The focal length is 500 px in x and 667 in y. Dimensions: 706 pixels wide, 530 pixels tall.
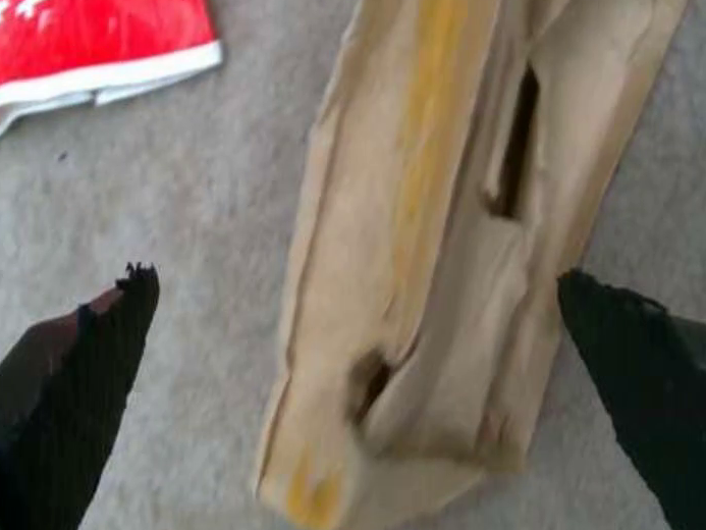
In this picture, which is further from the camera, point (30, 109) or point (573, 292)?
point (30, 109)

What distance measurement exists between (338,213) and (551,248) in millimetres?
75

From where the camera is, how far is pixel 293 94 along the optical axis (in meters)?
0.20

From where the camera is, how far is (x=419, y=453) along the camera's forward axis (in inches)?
5.45

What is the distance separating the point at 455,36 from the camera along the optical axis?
0.13 metres

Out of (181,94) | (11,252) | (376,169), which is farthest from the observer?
(11,252)

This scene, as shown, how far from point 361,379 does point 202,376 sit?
0.12m

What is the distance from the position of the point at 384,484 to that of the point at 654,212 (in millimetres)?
110

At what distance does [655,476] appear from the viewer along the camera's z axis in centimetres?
9.8

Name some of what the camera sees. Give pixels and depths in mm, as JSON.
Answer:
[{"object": "brown paper scrap", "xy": [454, 224], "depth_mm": 132}, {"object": "snack packet", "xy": [52, 21], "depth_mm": 224}]

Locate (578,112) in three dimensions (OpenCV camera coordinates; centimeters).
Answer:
(7.4, -3.7, 16.9)

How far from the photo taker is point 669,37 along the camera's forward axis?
16.3cm

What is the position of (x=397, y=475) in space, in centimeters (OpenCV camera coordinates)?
(1.2, 4.3, 13.3)

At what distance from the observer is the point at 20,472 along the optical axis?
6.9 centimetres

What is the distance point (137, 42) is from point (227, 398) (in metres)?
0.12

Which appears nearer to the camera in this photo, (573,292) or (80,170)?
(573,292)

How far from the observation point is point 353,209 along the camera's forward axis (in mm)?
147

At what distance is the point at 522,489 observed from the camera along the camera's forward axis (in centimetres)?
17.8
